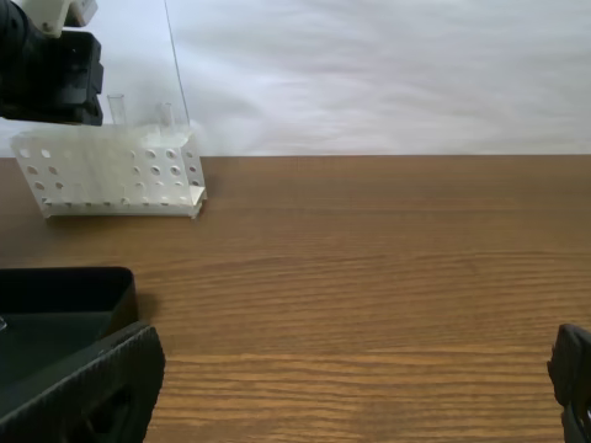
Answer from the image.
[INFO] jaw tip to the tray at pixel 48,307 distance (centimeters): 35.1
